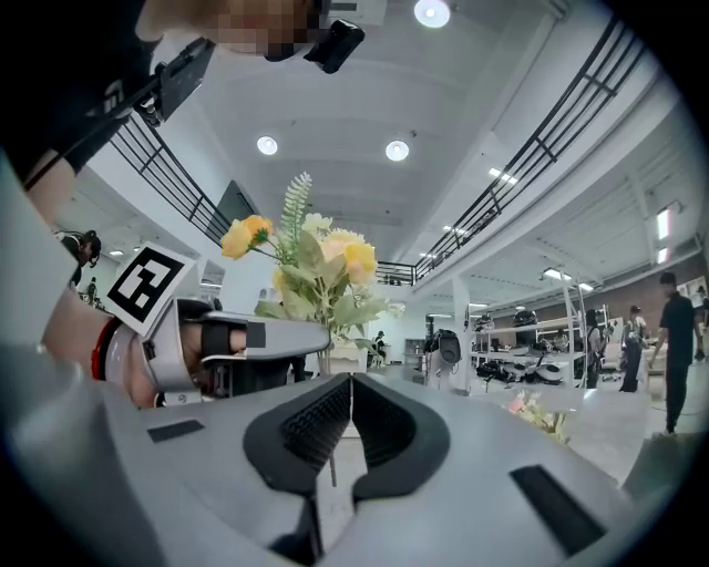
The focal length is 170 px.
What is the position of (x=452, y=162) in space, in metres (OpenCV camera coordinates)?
(2.203, -2.816, 2.973)

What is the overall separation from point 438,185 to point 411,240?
2314 millimetres

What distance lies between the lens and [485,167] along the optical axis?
2.988 m

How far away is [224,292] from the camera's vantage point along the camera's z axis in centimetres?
319.7

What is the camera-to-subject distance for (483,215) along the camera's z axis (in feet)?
7.798

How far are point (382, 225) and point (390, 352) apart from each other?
172.07 inches

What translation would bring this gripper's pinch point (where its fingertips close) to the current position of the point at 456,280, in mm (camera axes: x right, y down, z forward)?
(1978, -168, 2856)

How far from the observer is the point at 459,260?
2.773 meters

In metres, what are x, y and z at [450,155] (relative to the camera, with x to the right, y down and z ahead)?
(2.160, -2.976, 2.938)

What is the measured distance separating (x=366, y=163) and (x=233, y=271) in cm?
429.1

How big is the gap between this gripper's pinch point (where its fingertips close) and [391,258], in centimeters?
776.3

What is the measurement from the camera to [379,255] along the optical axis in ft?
24.496

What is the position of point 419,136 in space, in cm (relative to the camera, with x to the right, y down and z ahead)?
(149.3, -348.7, 299.7)

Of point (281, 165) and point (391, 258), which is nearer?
point (281, 165)

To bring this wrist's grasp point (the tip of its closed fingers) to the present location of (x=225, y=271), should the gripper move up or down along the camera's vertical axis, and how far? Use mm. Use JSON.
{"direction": "up", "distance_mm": 400}

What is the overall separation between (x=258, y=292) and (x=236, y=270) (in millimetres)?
867

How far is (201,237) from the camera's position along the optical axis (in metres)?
2.644

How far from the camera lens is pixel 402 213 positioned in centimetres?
526.1

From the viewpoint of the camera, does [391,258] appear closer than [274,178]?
No

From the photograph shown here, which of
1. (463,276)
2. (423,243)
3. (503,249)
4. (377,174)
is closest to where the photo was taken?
(503,249)

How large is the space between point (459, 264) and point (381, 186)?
10.637ft

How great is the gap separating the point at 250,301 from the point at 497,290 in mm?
5767

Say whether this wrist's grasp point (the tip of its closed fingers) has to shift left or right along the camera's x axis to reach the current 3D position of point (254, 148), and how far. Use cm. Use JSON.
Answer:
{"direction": "left", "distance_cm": 261.4}

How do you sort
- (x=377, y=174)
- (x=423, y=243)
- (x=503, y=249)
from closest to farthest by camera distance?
(x=503, y=249), (x=377, y=174), (x=423, y=243)

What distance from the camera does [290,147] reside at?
3.497 metres

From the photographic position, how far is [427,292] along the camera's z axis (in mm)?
4065

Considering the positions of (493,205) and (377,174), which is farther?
(377,174)
